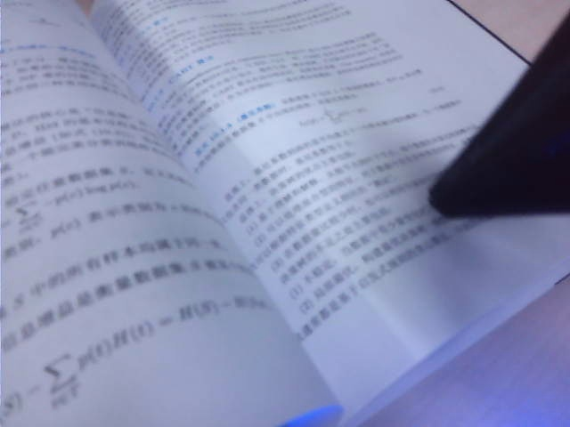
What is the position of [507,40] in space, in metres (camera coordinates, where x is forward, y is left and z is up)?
(0.223, -0.118, 0.096)

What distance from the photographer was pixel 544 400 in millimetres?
141

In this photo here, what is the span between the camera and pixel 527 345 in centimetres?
14.7

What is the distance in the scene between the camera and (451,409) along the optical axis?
13.9 centimetres

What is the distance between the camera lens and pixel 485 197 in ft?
0.375

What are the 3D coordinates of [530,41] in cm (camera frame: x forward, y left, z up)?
(22.3, -13.1, 9.5)

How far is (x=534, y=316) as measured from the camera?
0.500 feet

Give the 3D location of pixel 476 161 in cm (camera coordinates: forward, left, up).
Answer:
(11.2, -5.1, 1.5)

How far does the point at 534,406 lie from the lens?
14.0 centimetres

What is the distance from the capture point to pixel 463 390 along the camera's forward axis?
0.141 metres

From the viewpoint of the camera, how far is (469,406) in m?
0.139

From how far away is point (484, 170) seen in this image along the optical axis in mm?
110
